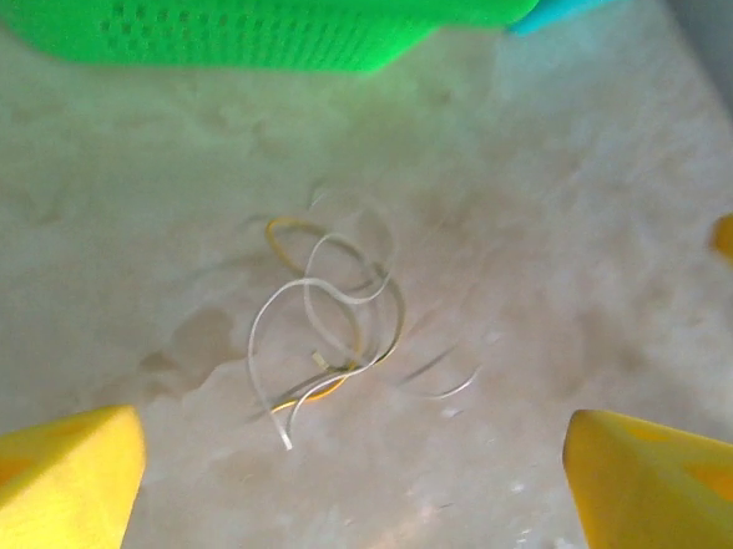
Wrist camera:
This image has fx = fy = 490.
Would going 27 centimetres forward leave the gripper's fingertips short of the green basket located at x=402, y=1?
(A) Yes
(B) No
(B)
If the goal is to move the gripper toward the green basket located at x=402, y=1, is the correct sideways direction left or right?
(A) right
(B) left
(A)
